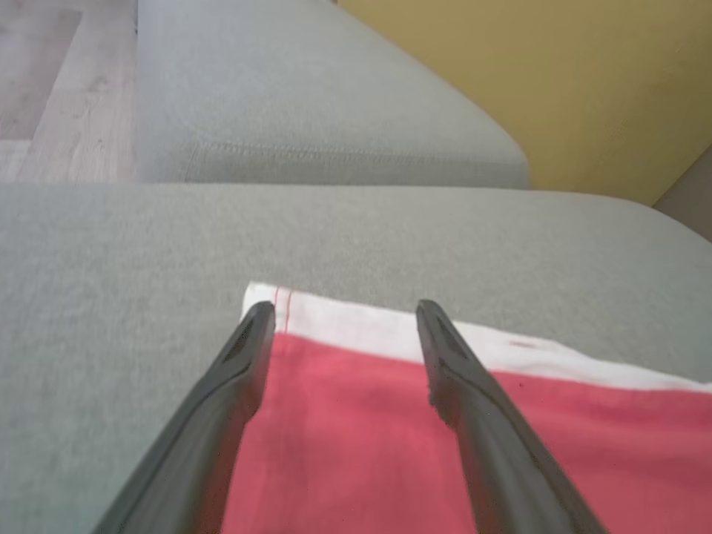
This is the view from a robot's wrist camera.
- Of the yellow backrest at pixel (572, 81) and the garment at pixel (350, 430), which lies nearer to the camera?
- the garment
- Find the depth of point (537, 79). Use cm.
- around 64.1 cm
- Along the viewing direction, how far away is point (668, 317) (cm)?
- around 25.7 cm
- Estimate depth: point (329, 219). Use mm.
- around 243 mm
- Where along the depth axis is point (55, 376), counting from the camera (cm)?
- around 11.8 cm
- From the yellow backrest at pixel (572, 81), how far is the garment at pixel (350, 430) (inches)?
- around 26.9 in
